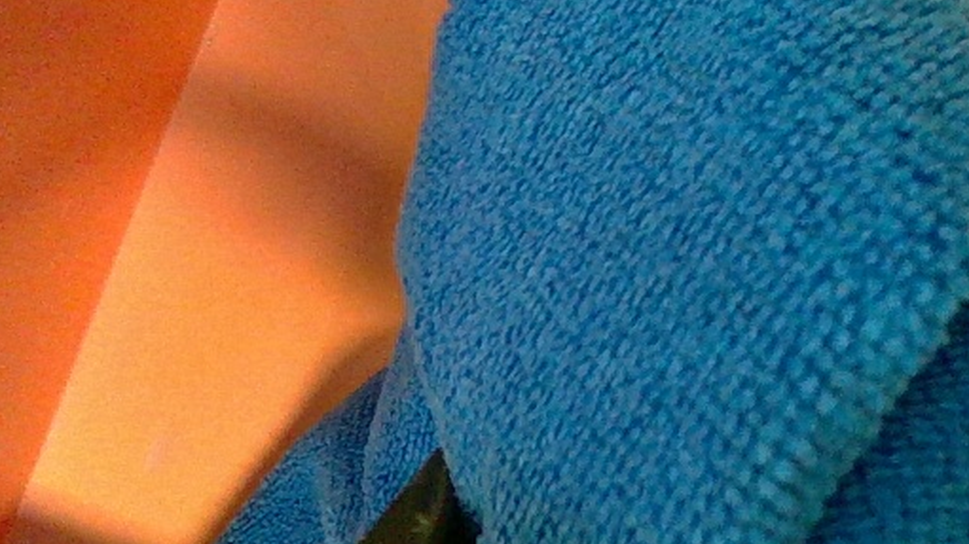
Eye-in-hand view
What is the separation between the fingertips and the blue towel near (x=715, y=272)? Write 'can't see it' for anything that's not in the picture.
I estimate 46 mm.

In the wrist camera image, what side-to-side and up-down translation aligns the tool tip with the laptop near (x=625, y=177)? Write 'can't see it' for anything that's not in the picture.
can't see it

